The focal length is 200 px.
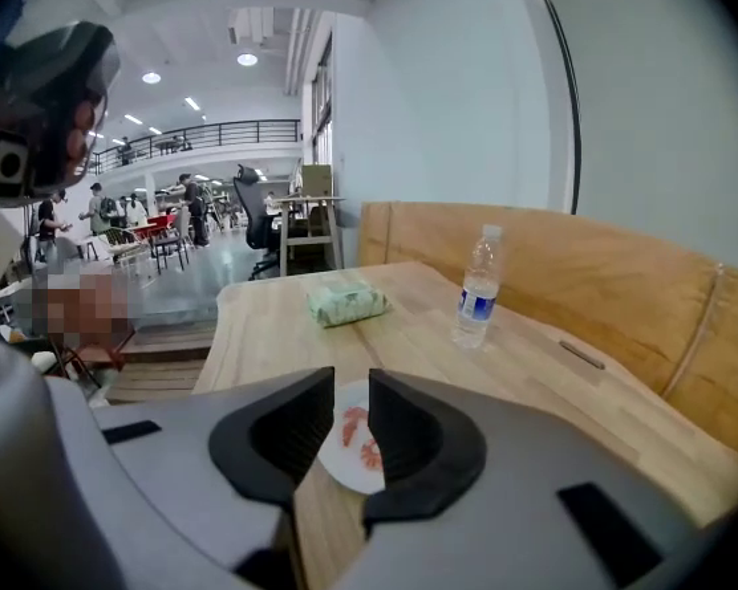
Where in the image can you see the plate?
(347, 471)

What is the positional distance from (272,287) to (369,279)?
1.072 feet

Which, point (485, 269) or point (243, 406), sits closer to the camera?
point (243, 406)

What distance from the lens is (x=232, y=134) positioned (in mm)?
3799

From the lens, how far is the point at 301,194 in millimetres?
2019

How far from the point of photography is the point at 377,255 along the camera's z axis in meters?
1.258

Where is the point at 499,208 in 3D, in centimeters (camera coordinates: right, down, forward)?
(39.7, -24.9, 51.2)

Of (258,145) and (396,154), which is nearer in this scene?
(396,154)

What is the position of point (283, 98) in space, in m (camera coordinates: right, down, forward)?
(-2.269, -5.266, 3.632)

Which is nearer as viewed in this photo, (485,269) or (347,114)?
(485,269)

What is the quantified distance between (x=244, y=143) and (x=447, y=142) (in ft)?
20.186

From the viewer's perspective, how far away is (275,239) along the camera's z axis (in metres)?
1.655

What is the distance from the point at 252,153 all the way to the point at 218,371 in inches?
250.04

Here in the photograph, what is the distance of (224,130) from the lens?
3.663 m

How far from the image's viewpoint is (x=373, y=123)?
1.133 meters

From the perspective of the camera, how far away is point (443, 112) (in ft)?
2.000

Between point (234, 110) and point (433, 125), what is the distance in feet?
20.903

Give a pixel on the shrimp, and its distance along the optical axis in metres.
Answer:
(352, 423), 0.234 metres

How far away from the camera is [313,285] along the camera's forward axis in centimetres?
63.0
